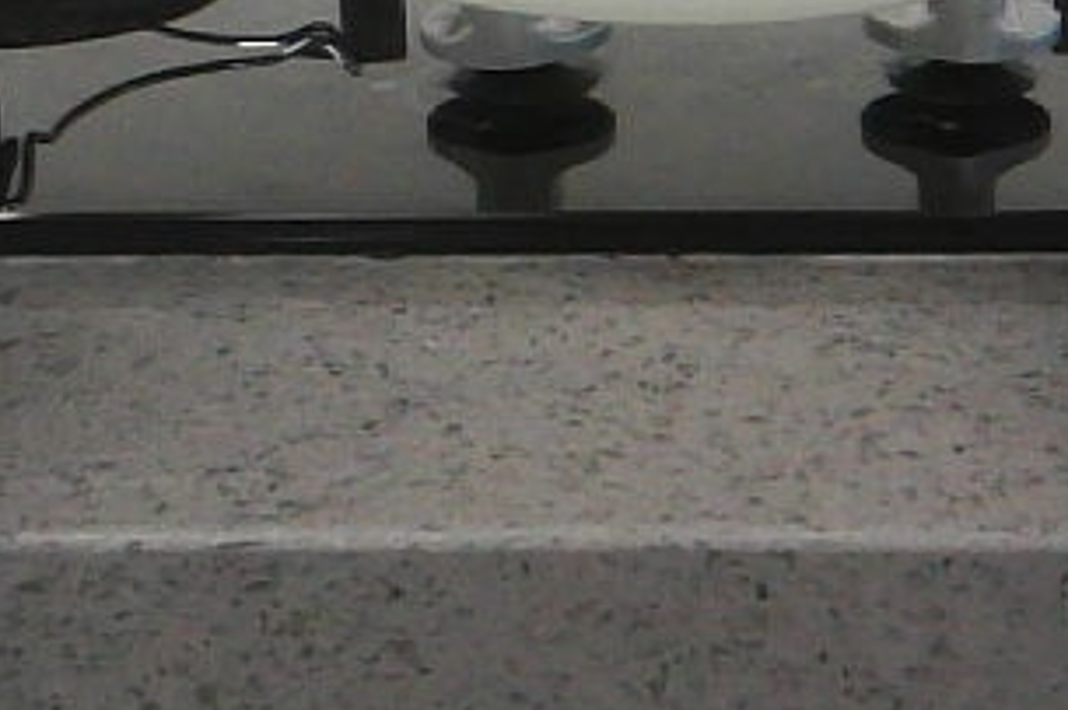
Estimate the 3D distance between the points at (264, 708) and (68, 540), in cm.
3.6
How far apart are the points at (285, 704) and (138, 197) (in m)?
0.665
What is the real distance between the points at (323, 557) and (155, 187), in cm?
67.3
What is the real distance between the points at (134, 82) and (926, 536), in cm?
69.4
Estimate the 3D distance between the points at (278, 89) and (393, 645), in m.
0.642
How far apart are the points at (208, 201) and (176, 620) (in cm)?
65.9
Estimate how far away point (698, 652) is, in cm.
23.8
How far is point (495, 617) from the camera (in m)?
0.236
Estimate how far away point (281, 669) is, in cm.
23.9
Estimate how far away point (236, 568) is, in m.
0.233
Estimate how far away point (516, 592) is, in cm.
23.4
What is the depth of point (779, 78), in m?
0.840
